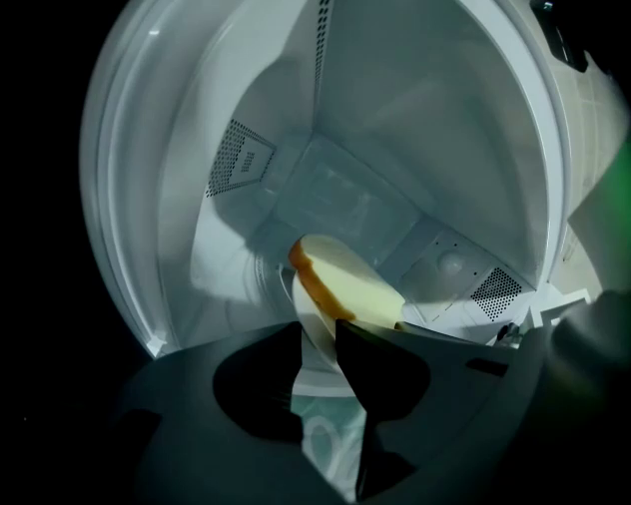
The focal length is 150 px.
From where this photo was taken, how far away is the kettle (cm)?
Kettle not visible
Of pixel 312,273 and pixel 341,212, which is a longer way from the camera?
Pixel 341,212
